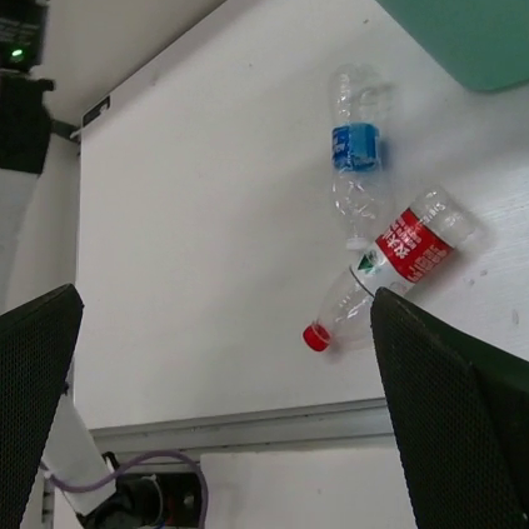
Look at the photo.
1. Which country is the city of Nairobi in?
Kenya
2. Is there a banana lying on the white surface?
No, there isn't
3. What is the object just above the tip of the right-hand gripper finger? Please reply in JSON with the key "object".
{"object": "plastic bottle"}
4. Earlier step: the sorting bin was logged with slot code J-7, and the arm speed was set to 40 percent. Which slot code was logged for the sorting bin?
J-7
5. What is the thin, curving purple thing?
A cable
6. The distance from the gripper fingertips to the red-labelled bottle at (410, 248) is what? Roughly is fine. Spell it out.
thirty-eight centimetres
